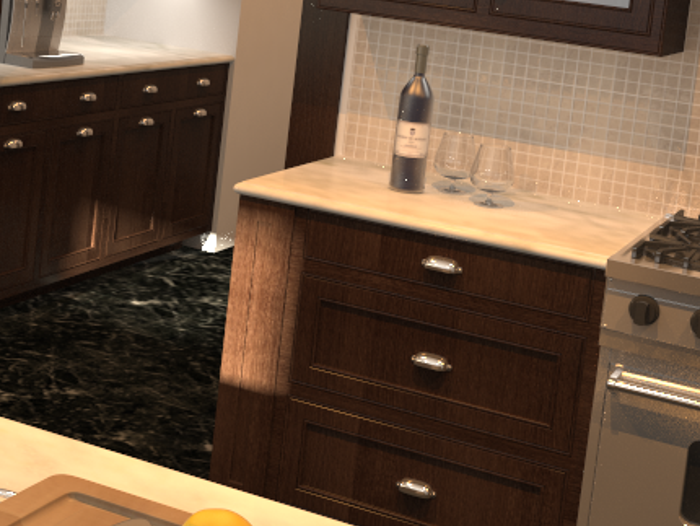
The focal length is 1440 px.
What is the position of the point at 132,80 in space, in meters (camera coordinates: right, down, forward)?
(-0.87, -0.72, 5.67)

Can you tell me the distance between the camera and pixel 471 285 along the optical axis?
133 inches

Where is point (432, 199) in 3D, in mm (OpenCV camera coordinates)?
(205, -160, 3636)

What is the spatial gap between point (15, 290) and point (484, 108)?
2.12 meters

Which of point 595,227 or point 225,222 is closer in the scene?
point 595,227

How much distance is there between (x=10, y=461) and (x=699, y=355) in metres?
1.83

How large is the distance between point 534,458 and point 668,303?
50cm

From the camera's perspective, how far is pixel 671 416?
324cm

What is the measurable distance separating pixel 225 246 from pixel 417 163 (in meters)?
3.15

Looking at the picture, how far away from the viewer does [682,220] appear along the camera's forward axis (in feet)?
11.9

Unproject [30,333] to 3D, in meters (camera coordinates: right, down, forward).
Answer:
(-1.14, 0.25, 5.15)

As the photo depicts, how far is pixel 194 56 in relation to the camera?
6.19 meters

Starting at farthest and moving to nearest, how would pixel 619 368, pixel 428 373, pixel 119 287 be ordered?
1. pixel 119 287
2. pixel 428 373
3. pixel 619 368

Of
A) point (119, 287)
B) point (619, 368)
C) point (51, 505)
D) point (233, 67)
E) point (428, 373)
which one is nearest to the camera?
point (51, 505)

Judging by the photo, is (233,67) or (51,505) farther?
(233,67)

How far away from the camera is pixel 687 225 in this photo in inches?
140

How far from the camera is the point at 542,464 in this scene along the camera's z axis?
11.1 ft

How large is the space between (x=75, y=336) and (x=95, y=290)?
61 centimetres

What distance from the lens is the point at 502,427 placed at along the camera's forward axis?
342 cm

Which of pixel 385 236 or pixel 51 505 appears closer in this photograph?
pixel 51 505

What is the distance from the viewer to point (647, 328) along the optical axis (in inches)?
126

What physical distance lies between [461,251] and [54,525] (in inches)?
76.2

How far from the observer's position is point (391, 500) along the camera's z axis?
357 centimetres
